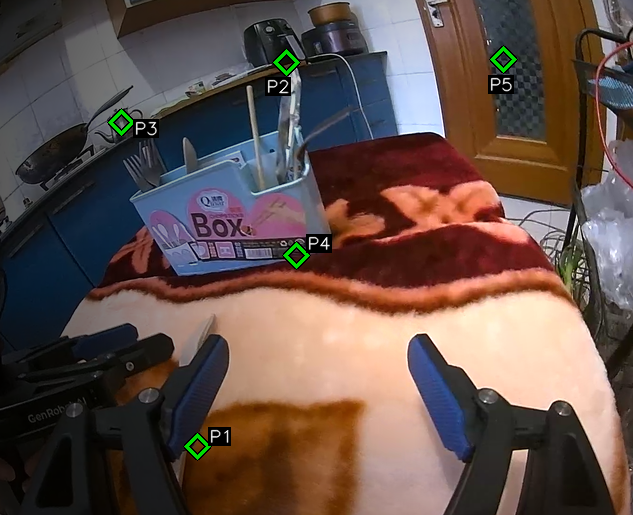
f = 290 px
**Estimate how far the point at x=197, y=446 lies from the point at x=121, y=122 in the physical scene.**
about 124.5 cm

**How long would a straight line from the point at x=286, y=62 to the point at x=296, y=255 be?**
about 119.3 cm

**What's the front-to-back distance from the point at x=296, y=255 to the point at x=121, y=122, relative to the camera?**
about 61.6 cm

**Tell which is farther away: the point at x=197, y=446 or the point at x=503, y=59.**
the point at x=503, y=59

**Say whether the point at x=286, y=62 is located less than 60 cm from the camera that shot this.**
nope

